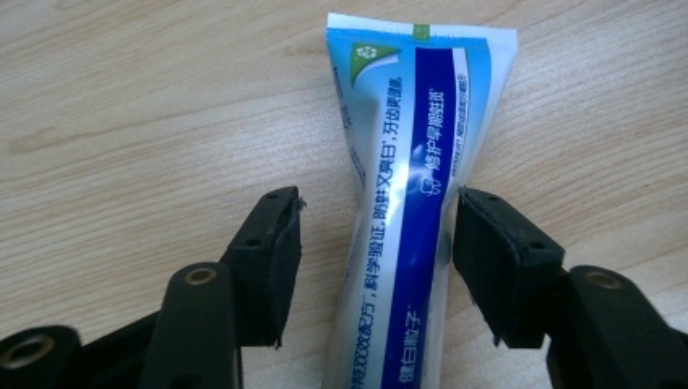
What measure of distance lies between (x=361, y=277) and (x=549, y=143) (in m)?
0.083

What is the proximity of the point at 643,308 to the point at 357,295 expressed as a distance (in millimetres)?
52

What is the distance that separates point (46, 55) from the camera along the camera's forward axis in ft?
0.475

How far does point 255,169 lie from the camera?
5.03 inches

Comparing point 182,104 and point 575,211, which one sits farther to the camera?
point 182,104

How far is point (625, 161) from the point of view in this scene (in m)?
0.115

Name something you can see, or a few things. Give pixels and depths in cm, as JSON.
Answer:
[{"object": "toothpaste tube", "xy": [406, 201], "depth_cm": 8.3}]

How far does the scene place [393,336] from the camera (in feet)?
0.253

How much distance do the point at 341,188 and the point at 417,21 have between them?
0.223ft

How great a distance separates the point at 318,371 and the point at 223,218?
6.2 centimetres

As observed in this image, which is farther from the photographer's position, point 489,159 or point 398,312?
point 489,159

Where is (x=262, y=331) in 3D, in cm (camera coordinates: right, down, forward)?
(-1.8, 2.9, 7.5)

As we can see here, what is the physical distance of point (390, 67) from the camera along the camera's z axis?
9.5 centimetres

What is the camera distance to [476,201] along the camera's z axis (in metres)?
0.086

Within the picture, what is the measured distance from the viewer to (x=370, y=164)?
87 mm

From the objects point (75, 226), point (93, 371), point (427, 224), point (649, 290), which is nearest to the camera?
point (93, 371)

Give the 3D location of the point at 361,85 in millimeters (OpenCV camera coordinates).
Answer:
(5, -30, 96)

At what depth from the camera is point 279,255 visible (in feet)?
0.256
